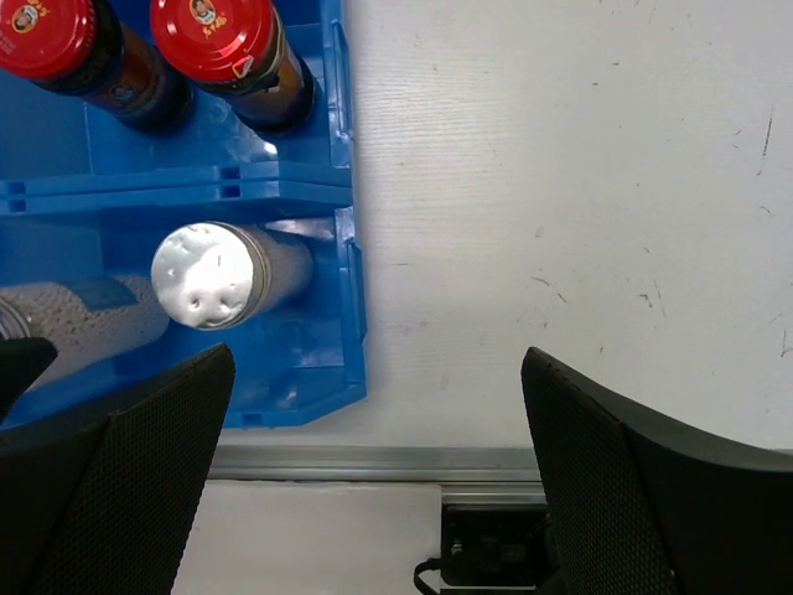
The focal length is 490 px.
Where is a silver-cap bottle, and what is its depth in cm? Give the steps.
Pixel: (218, 273)
Endpoints: (232, 226), (232, 325)
Span in the image = 325 - 226 = 99 px
True span: about 5.2 cm
Depth = focal length * true span / span in the image = 490 * 5.2 / 99 = 25.7 cm
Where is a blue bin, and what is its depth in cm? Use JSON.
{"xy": [94, 191], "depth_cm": 29.4}
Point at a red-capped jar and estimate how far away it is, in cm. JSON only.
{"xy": [70, 46], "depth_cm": 26.1}
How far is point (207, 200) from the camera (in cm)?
29.1
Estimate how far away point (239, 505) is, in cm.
42.3
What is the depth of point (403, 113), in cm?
39.0
